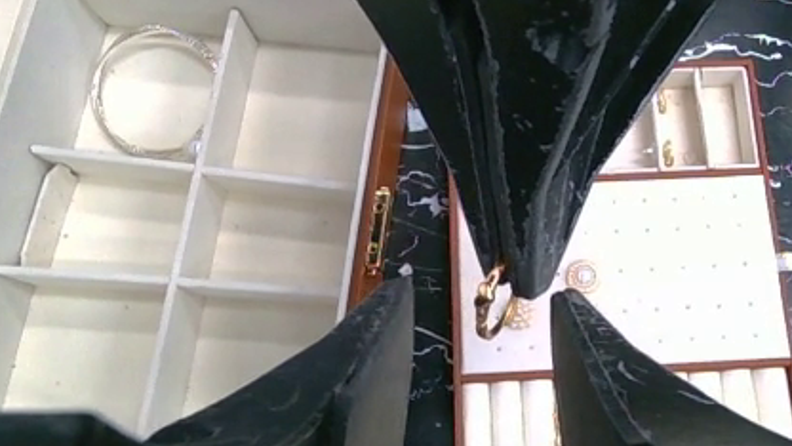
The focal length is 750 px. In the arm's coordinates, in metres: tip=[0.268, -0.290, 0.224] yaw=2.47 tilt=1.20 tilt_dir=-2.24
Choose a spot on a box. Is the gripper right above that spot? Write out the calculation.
Box: pixel (75, 273)
Where the gripper would land: (489, 398)
Error right in the image ≈ -0.184 m
Error up in the image ≈ 0.050 m
Image right, in the arm's axes = (cos(yaw), sin(yaw)) = (cos(2.47), sin(2.47)) = (-0.783, 0.622)
Image up, in the arm's axes = (-sin(yaw), cos(yaw)) = (-0.622, -0.783)
Move = error right × image right + error up × image up = -0.184 × (-0.783, 0.622) + 0.050 × (-0.622, -0.783) = (0.113, -0.154) m
Goal = tip + move = (0.268, -0.290) + (0.113, -0.154) = (0.381, -0.444) m
Length of the move = √(0.113² + (-0.154)²) = 0.191 m
Lined up (within 0.02 m)? 0.191 ≥ 0.02, so no
